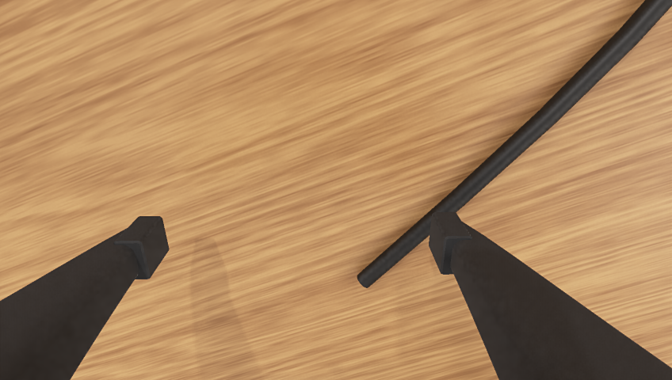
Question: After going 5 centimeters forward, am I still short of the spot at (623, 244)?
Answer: no

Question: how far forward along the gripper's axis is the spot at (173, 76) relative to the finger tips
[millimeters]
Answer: 26

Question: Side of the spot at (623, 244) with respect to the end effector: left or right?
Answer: right

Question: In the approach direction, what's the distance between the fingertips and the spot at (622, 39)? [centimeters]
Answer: 1.8

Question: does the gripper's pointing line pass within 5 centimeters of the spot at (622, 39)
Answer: no

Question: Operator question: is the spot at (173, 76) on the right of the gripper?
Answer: no

